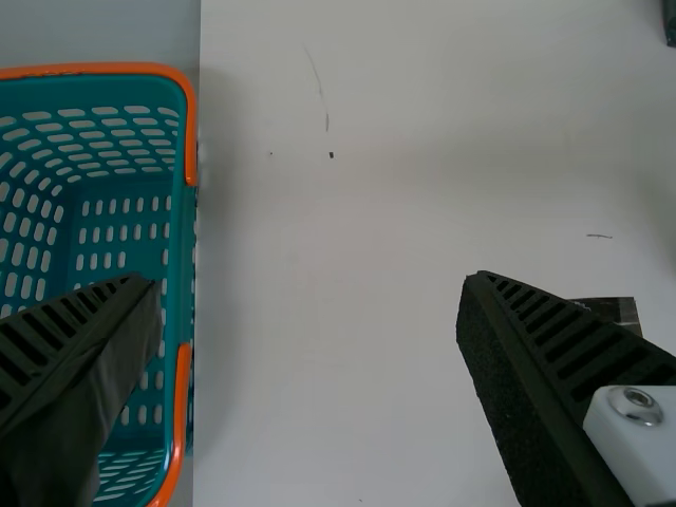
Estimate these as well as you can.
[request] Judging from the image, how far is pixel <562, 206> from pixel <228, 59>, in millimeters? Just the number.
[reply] 362
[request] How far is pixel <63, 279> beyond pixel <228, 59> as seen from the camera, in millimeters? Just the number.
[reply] 77
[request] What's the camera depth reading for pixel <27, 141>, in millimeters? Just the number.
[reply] 438
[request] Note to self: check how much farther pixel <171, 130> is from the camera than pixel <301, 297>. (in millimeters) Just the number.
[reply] 77
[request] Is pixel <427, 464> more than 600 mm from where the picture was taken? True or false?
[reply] false
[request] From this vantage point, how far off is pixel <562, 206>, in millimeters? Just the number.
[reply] 384
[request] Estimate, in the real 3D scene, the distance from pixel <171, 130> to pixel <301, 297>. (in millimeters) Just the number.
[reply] 236
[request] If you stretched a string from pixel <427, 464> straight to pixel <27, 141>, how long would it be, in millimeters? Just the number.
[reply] 509
